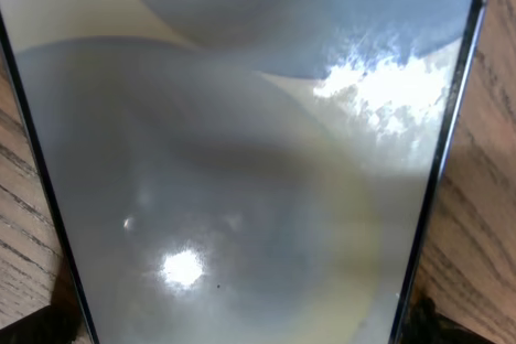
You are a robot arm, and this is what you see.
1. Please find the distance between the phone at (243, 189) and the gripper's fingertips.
4.1 centimeters
